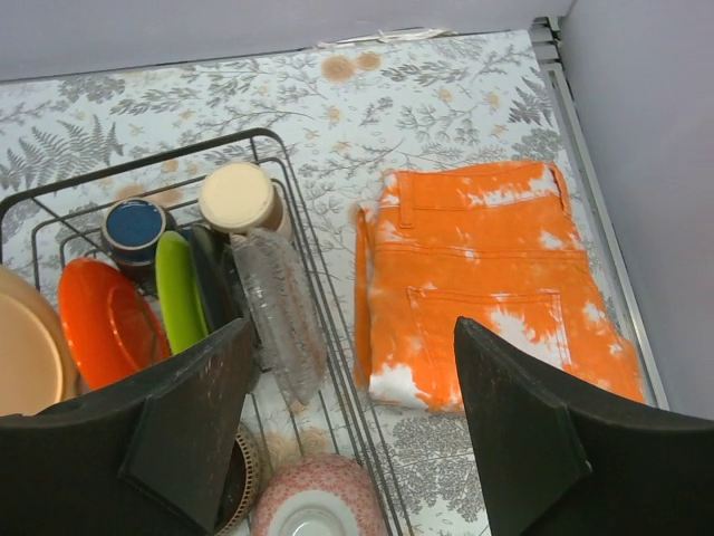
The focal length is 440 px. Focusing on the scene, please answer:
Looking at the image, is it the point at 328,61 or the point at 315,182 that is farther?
the point at 328,61

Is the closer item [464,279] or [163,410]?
[163,410]

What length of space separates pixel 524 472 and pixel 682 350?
449 millimetres

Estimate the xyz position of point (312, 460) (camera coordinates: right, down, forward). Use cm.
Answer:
(-3.7, 15.8, 36.7)

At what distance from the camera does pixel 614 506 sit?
2.40 inches

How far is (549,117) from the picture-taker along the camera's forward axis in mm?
524

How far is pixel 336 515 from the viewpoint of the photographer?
328mm

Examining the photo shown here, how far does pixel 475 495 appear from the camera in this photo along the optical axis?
401 mm

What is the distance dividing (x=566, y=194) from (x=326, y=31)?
0.362m

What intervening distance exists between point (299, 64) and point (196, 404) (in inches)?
21.07

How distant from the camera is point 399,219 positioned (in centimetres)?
43.0

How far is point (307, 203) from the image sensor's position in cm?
48.8

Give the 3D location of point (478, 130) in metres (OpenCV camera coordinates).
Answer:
(0.143, -0.169, 0.518)

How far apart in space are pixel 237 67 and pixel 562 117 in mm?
414

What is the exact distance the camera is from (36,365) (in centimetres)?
32.5

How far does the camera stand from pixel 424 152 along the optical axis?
20.02 inches

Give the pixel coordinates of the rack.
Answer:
(269, 139)

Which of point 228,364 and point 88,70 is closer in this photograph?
point 228,364
